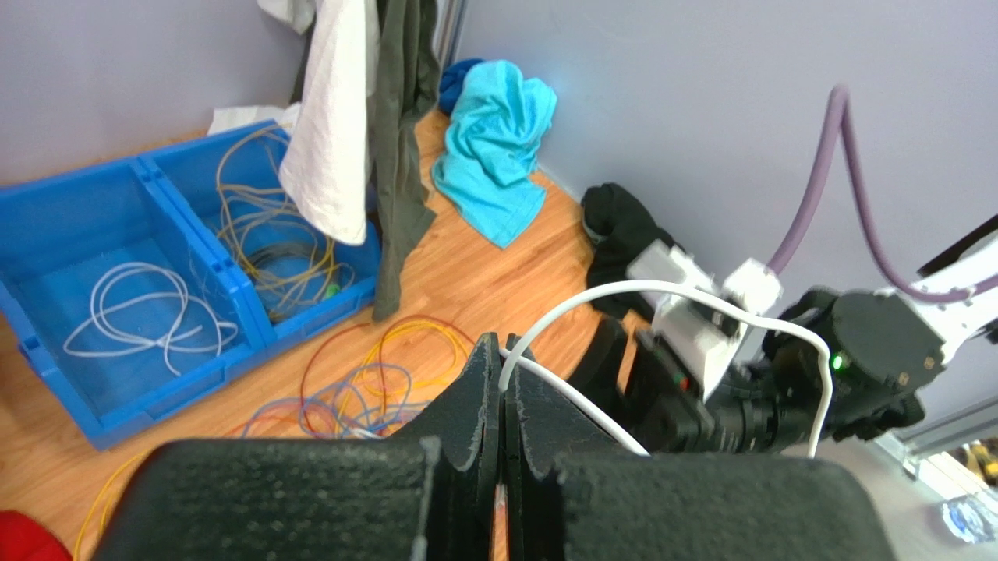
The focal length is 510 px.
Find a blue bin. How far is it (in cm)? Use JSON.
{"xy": [91, 219], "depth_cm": 51.9}
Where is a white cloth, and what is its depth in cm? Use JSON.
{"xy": [327, 162], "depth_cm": 41.3}
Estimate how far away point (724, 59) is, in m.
0.669
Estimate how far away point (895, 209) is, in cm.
62.1
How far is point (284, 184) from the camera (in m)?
0.452
